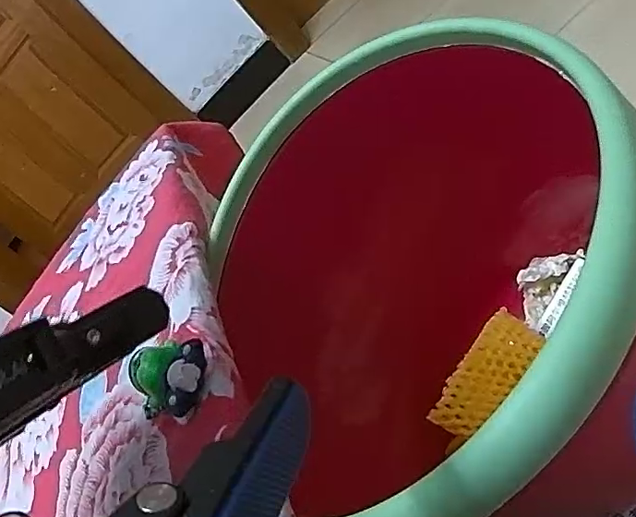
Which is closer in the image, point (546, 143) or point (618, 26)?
point (546, 143)

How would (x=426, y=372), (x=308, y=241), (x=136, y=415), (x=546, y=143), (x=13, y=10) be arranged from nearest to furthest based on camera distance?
(x=136, y=415), (x=546, y=143), (x=308, y=241), (x=426, y=372), (x=13, y=10)

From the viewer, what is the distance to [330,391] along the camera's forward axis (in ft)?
1.165

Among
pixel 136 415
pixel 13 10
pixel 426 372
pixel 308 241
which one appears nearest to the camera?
pixel 136 415

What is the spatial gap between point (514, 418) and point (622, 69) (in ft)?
3.216

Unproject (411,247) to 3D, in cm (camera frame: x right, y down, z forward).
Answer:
(6.3, -0.7, 37.9)

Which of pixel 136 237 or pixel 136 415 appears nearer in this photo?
pixel 136 415

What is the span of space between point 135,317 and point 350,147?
0.580 feet

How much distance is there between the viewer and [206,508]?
0.272 ft

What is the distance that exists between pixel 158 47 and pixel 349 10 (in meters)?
0.678

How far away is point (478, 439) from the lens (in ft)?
0.456

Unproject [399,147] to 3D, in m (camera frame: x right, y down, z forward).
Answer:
(0.046, -0.065, 0.325)

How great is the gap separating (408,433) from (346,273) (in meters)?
0.116

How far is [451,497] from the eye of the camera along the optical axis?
0.140 metres

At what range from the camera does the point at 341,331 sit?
0.373 meters

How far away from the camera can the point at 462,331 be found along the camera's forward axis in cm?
41.6

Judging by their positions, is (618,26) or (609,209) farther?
(618,26)

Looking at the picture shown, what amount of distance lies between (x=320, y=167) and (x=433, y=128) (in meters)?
0.070

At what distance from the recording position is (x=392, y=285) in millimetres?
389

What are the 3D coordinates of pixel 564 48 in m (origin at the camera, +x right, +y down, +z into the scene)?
(0.090, -0.081, 0.190)

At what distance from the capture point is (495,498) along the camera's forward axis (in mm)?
137

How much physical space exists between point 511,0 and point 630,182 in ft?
4.365

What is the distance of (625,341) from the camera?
13.4 centimetres
